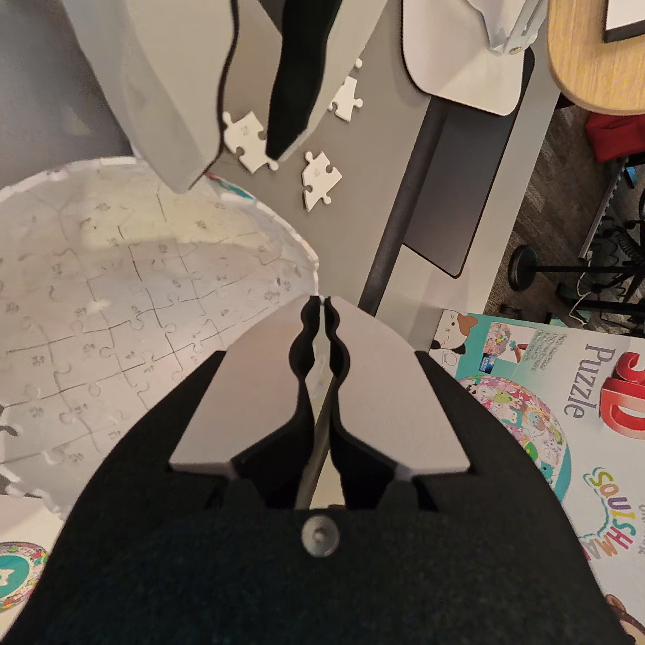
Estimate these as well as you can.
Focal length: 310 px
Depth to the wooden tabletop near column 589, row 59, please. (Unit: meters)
0.154 meters
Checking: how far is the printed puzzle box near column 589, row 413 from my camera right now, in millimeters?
206 millimeters
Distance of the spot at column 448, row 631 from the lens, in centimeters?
4.0 centimeters
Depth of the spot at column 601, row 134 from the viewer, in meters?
1.707 meters
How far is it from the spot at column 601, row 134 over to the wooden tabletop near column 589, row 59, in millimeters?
2293 millimeters
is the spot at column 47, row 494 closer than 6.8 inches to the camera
Yes
